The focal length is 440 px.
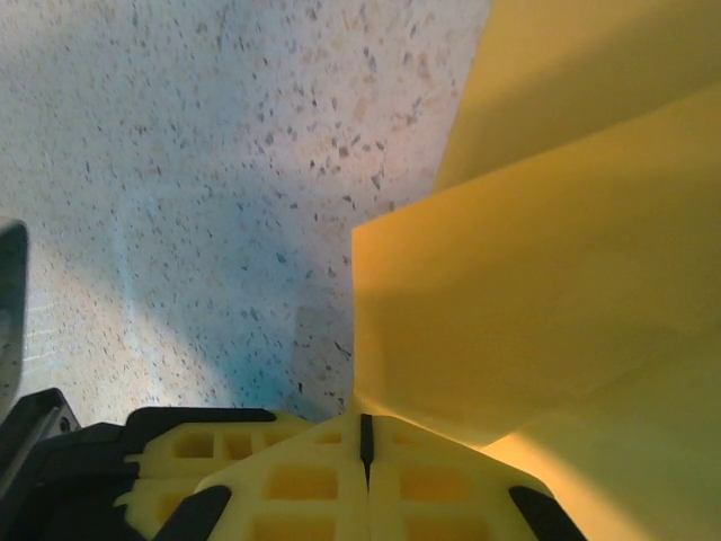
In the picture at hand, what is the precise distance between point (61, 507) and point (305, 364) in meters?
0.069

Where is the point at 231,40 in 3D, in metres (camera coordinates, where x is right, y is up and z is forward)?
(-0.039, 0.070, 0.130)

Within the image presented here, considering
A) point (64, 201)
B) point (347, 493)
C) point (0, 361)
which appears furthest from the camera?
point (64, 201)

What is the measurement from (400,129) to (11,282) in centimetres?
9.2

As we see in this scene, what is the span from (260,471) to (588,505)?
0.065 metres

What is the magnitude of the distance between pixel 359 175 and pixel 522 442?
7.1 cm

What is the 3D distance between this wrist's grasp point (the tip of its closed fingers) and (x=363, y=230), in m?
0.050

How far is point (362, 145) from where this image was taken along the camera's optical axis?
10.7cm

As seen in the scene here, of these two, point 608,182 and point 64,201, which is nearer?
point 608,182

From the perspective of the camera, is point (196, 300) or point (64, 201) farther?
point (64, 201)

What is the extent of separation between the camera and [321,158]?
0.117m

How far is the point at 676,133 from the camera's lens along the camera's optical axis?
0.064 m

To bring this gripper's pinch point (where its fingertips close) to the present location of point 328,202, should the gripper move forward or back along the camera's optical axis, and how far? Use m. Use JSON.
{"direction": "forward", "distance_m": 0.025}

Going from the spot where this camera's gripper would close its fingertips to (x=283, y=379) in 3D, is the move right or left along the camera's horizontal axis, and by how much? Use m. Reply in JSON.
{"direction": "left", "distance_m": 0.028}

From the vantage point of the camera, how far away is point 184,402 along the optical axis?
0.658 feet

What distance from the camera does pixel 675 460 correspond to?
0.076 m

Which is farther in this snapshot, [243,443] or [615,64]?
[243,443]

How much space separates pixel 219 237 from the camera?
0.509 feet

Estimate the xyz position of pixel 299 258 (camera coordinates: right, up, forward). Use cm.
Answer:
(-1.9, 0.5, 13.1)

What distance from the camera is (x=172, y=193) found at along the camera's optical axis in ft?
0.556

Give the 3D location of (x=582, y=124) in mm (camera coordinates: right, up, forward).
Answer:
(37, 25, 72)

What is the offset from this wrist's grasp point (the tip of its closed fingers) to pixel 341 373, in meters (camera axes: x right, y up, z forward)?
(-0.007, 0.006, 0.036)

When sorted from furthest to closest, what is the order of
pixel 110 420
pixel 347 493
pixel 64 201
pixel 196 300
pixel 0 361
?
pixel 110 420 > pixel 64 201 > pixel 196 300 > pixel 0 361 > pixel 347 493

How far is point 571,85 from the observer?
2.94 inches

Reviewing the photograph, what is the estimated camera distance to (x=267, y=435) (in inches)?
4.73

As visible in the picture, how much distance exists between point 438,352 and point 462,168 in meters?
0.040

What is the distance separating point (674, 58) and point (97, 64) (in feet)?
0.690
